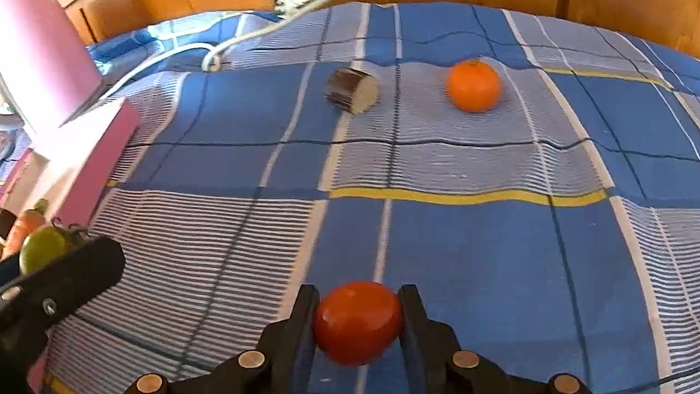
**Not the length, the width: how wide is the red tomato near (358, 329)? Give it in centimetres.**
3 cm

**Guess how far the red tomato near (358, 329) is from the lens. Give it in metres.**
0.10 m

